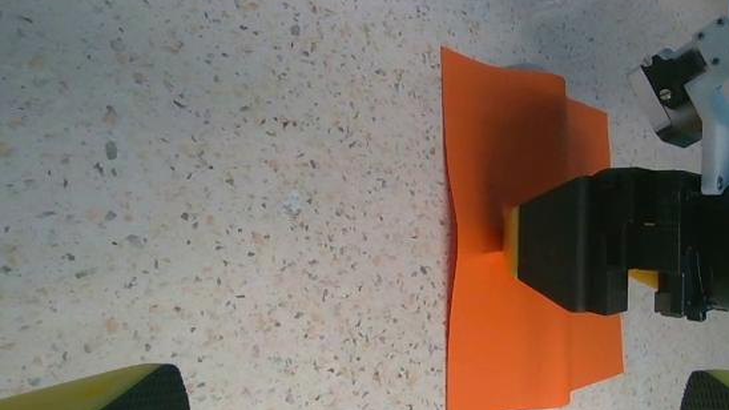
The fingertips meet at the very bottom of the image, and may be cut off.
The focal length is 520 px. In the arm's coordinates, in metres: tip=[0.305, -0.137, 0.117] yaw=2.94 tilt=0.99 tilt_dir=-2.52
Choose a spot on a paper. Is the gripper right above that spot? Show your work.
Paper: at (512, 342)
Going straight down, the gripper lands at: (198, 348)
Error right in the picture ≈ 0.170 m
Error up in the picture ≈ -0.006 m
Picture right, in the arm's axes = (cos(yaw), sin(yaw)) = (cos(2.94), sin(2.94)) = (-0.980, 0.200)
Picture up, in the arm's axes = (-sin(yaw), cos(yaw)) = (-0.200, -0.980)
Move = error right × picture right + error up × picture up = 0.170 × (-0.980, 0.200) + (-0.006) × (-0.200, -0.980) = (-0.165, 0.040) m
New position = tip + move = (0.305, -0.137) + (-0.165, 0.040) = (0.140, -0.097) m
Distance to move = √((-0.165)² + 0.040²) = 0.170 m
Lined up (within 0.02 m)? 0.170 ≥ 0.02, so no
